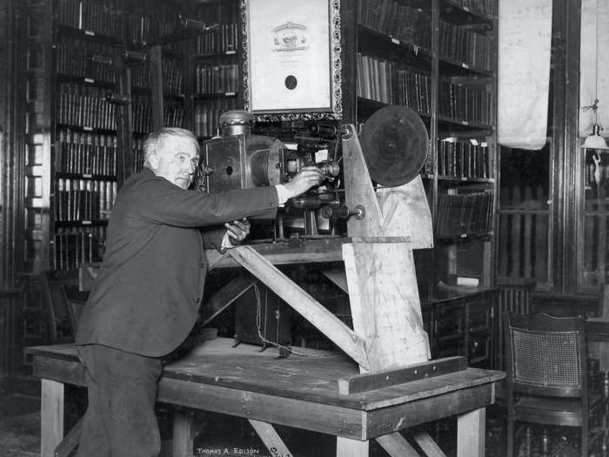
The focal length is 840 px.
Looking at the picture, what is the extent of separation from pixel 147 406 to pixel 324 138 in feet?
3.16

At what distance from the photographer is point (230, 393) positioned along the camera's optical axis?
2.44 m

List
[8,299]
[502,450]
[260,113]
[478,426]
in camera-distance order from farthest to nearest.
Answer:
[8,299], [502,450], [260,113], [478,426]

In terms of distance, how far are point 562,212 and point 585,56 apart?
3.60 feet

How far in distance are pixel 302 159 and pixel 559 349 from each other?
1.76 m

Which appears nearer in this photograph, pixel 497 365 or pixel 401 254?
pixel 401 254

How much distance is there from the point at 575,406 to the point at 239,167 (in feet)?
6.96

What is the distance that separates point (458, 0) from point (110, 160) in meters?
2.85

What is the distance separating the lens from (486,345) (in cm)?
605

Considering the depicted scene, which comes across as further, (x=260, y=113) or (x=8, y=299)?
(x=8, y=299)

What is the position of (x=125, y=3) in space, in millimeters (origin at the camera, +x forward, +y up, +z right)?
(6770, 1799, -1433)

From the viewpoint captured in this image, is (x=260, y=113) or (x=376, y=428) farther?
(x=260, y=113)

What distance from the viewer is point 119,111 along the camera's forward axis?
3918mm

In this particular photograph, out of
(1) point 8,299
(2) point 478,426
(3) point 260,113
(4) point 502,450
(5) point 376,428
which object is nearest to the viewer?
(5) point 376,428

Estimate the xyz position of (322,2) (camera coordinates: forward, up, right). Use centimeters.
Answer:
(401, 107, 8)

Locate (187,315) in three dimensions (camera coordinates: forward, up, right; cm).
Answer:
(257, -26, -36)

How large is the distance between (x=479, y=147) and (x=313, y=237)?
3.96m

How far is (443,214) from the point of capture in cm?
586

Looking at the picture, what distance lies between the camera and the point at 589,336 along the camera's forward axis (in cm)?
417

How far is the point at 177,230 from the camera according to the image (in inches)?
102

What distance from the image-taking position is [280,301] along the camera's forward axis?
3.01 meters

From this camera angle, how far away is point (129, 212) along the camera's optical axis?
257 cm

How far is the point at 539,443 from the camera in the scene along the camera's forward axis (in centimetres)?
438
